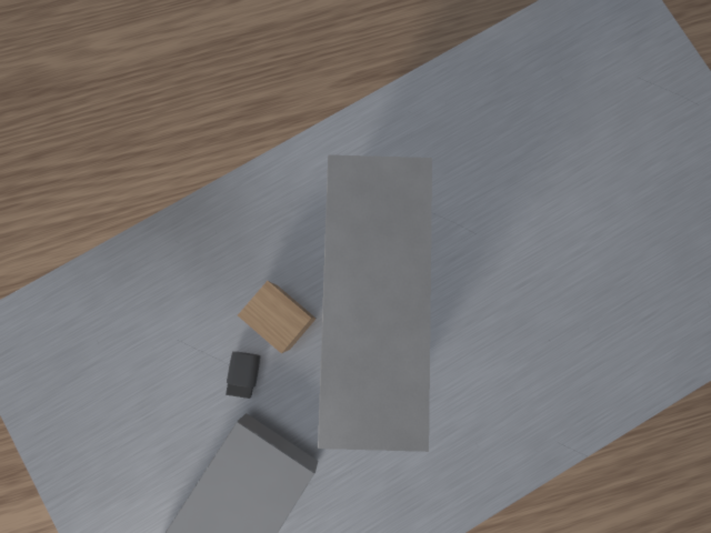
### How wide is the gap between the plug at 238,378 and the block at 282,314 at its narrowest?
about 2 centimeters

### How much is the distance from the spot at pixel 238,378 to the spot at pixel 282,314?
about 7 centimeters

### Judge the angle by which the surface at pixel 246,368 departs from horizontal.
about 3 degrees

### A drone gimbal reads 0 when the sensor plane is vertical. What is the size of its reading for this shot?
about 84 degrees

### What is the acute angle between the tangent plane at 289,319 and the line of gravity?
about 90 degrees

